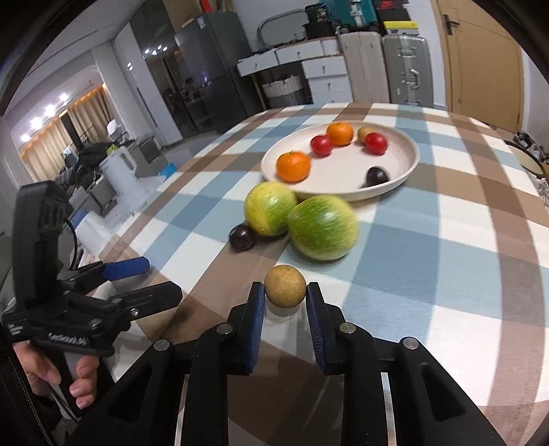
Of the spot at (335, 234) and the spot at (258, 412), the spot at (258, 412) is lower.
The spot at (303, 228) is 39 mm above the table.
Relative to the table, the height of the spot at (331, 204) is 45 mm.
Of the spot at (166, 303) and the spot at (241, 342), the spot at (241, 342) is higher.
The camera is 142 mm above the table.
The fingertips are 25 mm off the table.
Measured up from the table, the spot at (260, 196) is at 45 mm.
